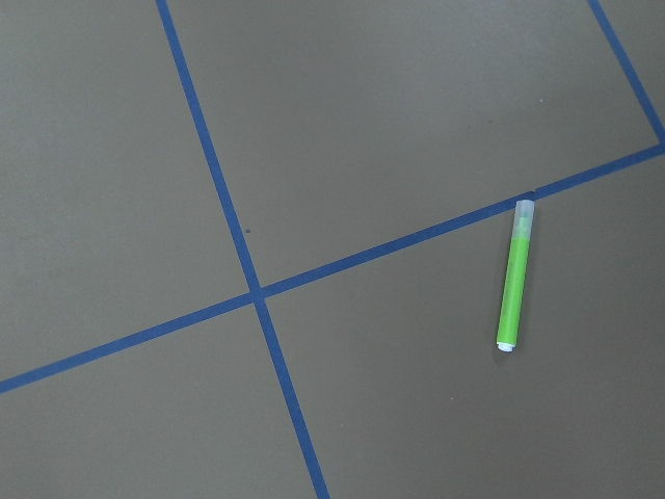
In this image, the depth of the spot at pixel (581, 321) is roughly 42.2cm.
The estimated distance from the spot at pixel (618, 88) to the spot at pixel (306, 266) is 34.2cm.
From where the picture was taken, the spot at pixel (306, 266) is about 44.0cm away.
